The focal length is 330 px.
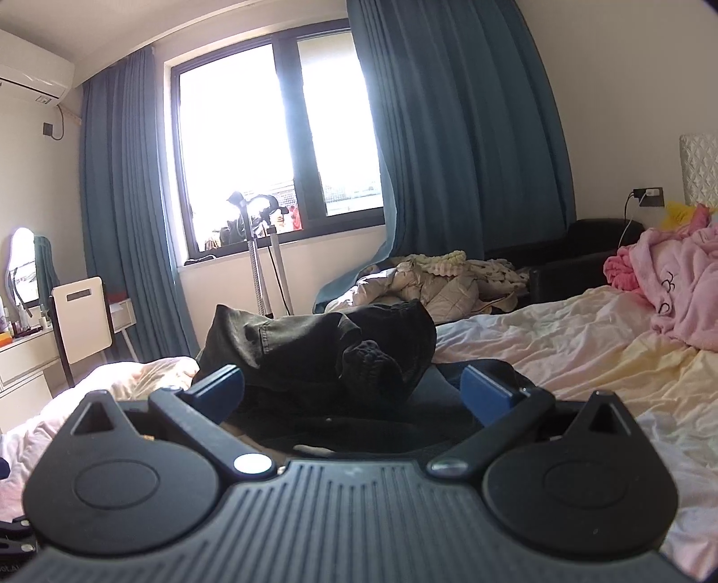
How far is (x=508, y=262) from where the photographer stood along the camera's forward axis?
167.1cm

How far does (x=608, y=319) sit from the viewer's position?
0.537 metres

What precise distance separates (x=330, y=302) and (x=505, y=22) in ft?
6.779

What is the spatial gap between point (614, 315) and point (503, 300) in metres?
0.731

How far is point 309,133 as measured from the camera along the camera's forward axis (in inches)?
71.84

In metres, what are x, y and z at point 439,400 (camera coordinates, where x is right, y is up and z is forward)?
(0.099, -0.126, 0.356)

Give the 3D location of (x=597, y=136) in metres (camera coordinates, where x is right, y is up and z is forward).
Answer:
(1.301, 0.813, 1.284)

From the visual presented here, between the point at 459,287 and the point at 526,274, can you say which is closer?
the point at 459,287

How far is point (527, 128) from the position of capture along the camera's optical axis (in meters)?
1.606

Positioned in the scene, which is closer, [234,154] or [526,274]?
[526,274]

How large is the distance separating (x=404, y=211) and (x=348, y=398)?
1.345 meters

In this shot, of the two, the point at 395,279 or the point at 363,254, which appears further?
the point at 363,254

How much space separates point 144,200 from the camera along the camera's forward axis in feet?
5.470

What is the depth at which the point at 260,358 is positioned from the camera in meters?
0.448

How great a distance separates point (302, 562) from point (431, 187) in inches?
69.81

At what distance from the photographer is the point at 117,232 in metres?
1.700

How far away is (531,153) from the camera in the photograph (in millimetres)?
1636

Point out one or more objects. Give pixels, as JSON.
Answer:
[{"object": "dark armchair", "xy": [584, 256]}]
